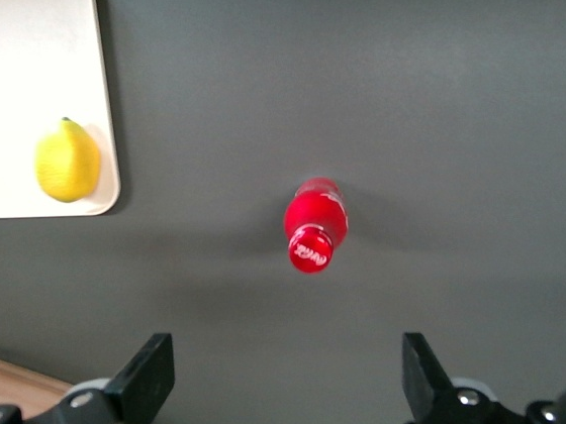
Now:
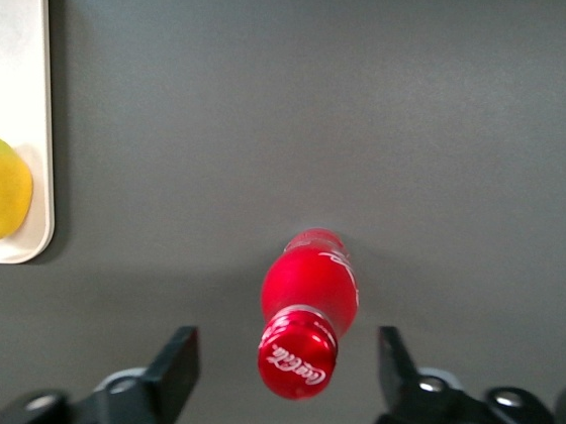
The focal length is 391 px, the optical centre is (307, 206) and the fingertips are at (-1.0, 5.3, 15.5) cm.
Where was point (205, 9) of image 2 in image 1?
[221, 7]
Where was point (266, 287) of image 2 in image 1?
[286, 218]
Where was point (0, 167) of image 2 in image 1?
[80, 143]
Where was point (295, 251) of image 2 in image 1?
[303, 194]
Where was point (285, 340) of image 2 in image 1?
[303, 241]
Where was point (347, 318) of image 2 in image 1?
[340, 235]
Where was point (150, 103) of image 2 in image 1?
[183, 86]
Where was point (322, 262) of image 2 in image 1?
[323, 200]
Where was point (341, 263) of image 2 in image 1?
[335, 201]
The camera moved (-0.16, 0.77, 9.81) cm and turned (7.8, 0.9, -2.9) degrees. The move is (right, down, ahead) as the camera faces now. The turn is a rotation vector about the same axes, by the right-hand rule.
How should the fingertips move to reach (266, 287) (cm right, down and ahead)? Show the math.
Match in image 1: (286, 218)
Lens distortion: small, but the shift is too small to rely on once the turn is undone
Estimated depth ≈ 18.9 cm
Right of the camera = (x - centre x) · depth / focal length = (266 - 307) · 18.9 / 391 = -2.0 cm
Down from the camera = (y - centre y) · depth / focal length = (287 - 206) · 18.9 / 391 = 3.9 cm
From the fingertips = (right, down, depth) - fingertips = (-2.0, 3.9, 18.9) - (-1.0, 5.3, 15.5) = (-1.0, -1.4, 3.4) cm
Is that point where the fingertips would close? no
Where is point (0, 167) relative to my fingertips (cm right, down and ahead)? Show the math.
Match in image 1: (80, 143)
Lens distortion: small
With the camera's turn undone = (80, 143) rotated by (-7.8, -0.9, 2.9) degrees = (77, 185)
Parallax in x = 77 - 0 = 77 px
Pixels from centre = 77 - 307 = -230 px
Depth = (focal length · move right - pixels from centre · move ahead) / parallax = (391 · (-0.16) - (-230) · 9.81) / 77 = (-62.56 - (-2256.3)) / 77 = 2193.74 / 77 = 28.5 cm
Right of the camera ≈ -22.7 cm
Down from the camera ≈ -2.9 cm
From the fingertips = (right, down, depth) - fingertips = (-22.7, -2.9, 28.5) - (-1.0, 5.3, 15.5) = (-21.7, -8.2, 13.0) cm
Is that point where the fingertips would close? no
